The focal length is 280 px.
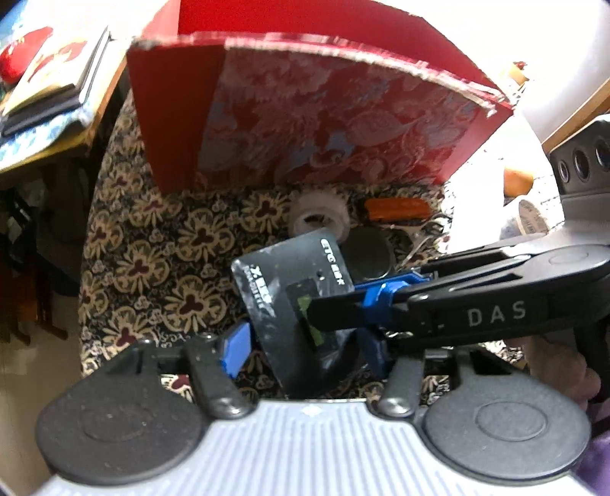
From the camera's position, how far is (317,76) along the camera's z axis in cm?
13.0

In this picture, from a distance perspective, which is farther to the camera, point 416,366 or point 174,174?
point 174,174

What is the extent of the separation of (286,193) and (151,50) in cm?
14.7

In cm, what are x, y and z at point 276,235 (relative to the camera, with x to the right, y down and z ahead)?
(-2.8, -1.3, 20.5)

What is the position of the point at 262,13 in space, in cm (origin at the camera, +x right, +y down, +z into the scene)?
(-5.5, -24.9, 21.3)

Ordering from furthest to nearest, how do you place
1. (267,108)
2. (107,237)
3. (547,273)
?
(107,237)
(267,108)
(547,273)

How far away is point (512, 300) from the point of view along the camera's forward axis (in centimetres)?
6.8

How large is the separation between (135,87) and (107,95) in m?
0.247

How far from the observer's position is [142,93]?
4.37 inches

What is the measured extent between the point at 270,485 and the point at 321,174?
209mm

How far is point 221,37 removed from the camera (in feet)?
0.326

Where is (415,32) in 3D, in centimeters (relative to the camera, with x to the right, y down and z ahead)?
(12.6, -27.5, 25.7)

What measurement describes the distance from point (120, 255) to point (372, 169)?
209mm

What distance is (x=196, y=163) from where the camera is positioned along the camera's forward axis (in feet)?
0.560

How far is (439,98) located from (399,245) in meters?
0.123

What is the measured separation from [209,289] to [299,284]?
68 mm

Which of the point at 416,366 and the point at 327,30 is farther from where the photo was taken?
the point at 327,30

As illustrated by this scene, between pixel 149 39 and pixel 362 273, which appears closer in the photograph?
pixel 149 39

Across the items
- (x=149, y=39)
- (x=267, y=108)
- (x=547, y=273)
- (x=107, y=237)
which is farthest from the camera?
(x=107, y=237)

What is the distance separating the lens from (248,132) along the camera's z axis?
0.157 metres

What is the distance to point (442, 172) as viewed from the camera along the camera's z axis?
0.859ft

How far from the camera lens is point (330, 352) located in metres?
0.148

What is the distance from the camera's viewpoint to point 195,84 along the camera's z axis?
0.384 ft
